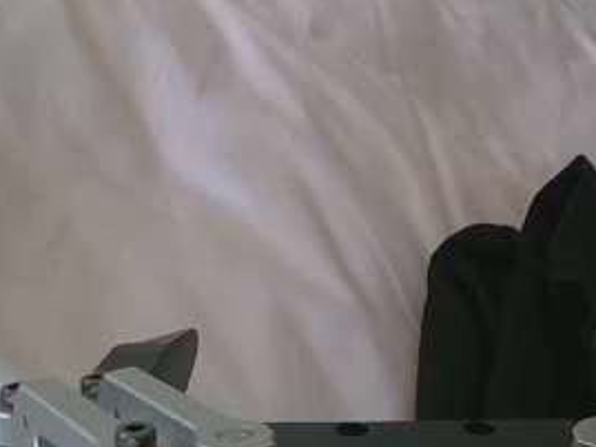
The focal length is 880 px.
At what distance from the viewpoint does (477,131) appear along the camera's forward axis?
0.542 metres

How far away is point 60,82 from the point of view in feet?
1.043

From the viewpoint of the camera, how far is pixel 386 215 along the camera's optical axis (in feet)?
1.231

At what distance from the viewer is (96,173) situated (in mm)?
301

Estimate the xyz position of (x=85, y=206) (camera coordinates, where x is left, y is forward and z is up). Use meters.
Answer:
(0.068, 0.285, 0.006)

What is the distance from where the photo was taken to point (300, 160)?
0.366m

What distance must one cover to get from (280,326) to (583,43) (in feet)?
2.686

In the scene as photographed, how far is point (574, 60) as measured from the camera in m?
0.844

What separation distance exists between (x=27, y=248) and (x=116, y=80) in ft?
0.346

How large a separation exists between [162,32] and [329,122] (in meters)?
0.084

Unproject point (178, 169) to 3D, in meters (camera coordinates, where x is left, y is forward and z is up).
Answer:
(0.044, 0.329, 0.021)

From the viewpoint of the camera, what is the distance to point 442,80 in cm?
56.2

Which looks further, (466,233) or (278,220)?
(466,233)

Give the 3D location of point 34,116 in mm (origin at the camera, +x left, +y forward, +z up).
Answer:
(88, 298, 37)

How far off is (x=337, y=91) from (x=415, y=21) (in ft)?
0.655

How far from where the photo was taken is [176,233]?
30.2cm

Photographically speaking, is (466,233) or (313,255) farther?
(466,233)

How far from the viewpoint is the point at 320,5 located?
51.7cm

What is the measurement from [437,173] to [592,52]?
25.26 inches

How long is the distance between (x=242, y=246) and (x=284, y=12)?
0.215 m
